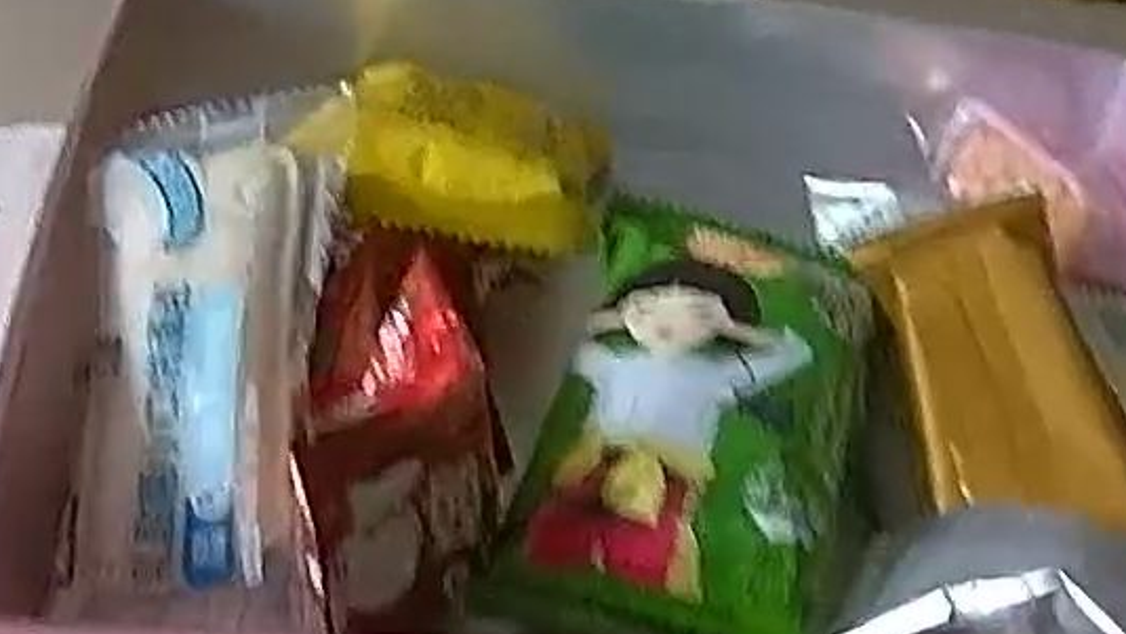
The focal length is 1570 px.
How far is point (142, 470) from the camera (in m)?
0.245
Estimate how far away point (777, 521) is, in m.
0.236
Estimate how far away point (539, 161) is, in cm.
29.3
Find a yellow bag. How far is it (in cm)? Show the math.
Position in the image: (468, 154)
Edges: (299, 119), (598, 196)
Apparent size = √((598 - 299)² + (196 - 119)²) = 309 px
Actual size ≈ 5.9 cm
Distance from the camera = focal length · actual size / apparent size = 1570 · 5.9 / 309 = 30.0 cm
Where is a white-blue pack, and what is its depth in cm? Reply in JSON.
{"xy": [184, 365], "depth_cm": 25.3}
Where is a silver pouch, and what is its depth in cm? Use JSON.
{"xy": [1015, 597], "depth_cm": 21.8}
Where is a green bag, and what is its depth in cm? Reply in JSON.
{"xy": [699, 449], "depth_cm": 24.2}
